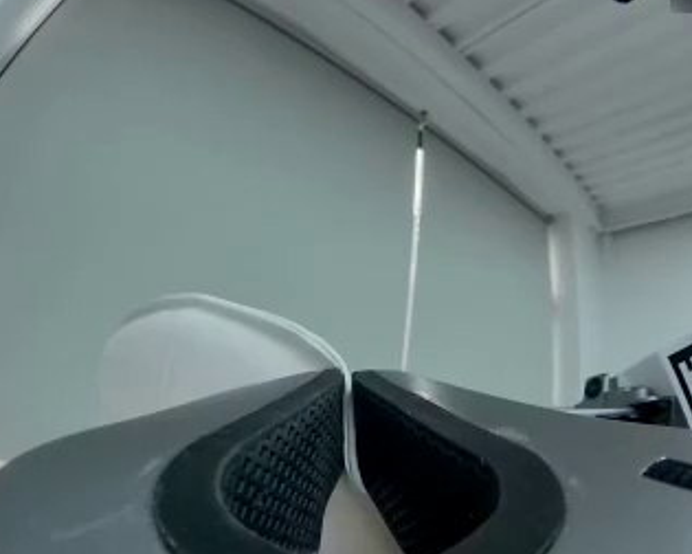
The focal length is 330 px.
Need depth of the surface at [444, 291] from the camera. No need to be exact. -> The z-distance from the camera to the surface at [444, 291] is 1.6 meters.
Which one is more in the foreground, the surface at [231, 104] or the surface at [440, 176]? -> Of the two, the surface at [231, 104] and the surface at [440, 176], the one nearest the camera is the surface at [231, 104].
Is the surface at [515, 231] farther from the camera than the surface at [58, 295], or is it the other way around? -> Of the surface at [515, 231] and the surface at [58, 295], the one sitting further away is the surface at [515, 231].
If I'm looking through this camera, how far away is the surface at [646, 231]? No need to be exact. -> From the lens, the surface at [646, 231] is about 2.5 meters away.
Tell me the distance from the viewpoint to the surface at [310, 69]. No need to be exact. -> The distance between the lens and the surface at [310, 69] is 1.3 meters.
